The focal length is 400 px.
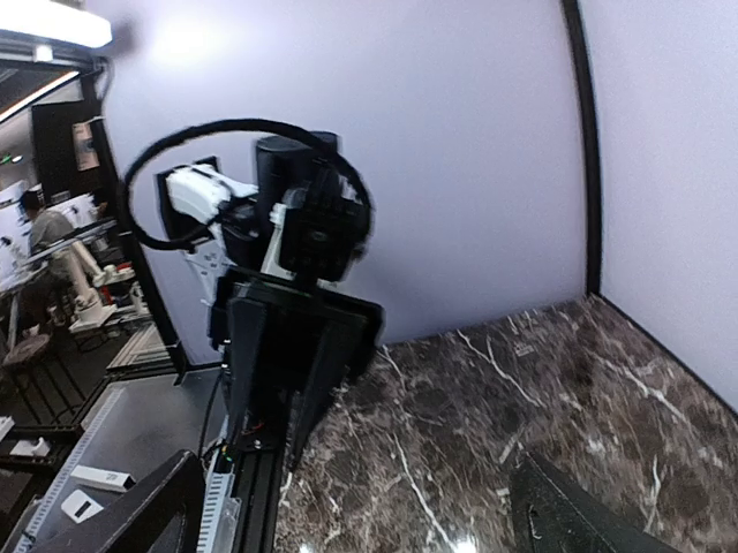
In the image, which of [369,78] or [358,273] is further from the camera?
[358,273]

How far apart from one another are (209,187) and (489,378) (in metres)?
0.548

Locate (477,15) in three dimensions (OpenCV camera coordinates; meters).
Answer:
(0.234, -0.512, 0.632)

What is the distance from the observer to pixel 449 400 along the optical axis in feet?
2.084

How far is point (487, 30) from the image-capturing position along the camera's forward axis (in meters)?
0.645

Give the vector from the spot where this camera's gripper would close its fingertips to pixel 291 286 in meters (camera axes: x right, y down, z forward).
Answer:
(-0.038, -0.047, 0.124)

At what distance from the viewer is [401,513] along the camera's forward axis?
449 millimetres

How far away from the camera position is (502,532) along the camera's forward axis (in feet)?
1.268

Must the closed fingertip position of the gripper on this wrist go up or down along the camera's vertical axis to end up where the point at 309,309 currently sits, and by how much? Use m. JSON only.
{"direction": "up", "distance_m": 0.035}

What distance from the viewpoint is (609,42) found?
22.28 inches

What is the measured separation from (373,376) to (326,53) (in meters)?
0.617

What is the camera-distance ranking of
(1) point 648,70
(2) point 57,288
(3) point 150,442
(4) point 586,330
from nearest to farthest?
(1) point 648,70, (3) point 150,442, (4) point 586,330, (2) point 57,288

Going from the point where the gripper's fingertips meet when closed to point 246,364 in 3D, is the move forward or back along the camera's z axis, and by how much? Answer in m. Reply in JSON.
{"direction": "forward", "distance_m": 0.091}

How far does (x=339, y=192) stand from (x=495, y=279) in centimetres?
74.2

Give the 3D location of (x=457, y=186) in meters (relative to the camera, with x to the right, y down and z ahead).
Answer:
(0.198, -0.183, 0.762)

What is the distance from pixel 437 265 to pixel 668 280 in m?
0.475

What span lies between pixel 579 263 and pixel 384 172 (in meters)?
0.521

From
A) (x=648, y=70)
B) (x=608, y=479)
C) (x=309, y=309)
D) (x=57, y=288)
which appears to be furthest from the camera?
(x=57, y=288)

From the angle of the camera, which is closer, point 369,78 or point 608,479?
point 608,479

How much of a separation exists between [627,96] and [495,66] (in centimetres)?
27.1

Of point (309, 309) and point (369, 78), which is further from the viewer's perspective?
point (369, 78)

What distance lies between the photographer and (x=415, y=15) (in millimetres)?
629

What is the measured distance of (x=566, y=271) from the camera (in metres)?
0.851

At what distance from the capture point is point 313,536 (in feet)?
1.431

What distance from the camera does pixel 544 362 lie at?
2.160 feet

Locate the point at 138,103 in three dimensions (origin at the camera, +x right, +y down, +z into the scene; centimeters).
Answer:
(-43.9, -34.9, 65.6)

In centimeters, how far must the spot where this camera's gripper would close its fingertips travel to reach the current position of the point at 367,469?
49.6
